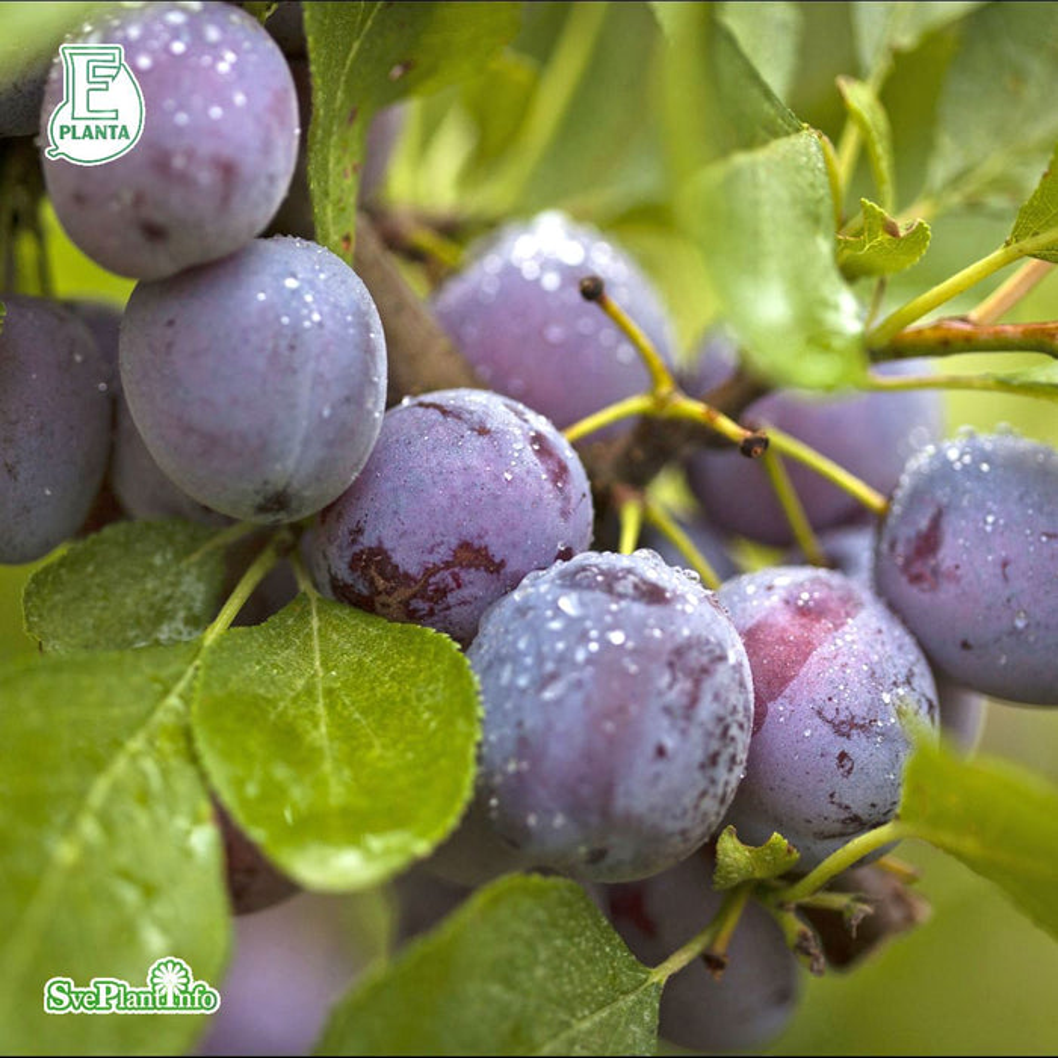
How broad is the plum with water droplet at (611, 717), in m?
Roughly 0.032 m.
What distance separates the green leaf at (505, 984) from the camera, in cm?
The green leaf at (505, 984) sits about 21.7 cm away.
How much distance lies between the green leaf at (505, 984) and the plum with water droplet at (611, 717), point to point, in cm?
roughly 3.4 cm
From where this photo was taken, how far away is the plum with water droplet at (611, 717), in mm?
About 216 mm.
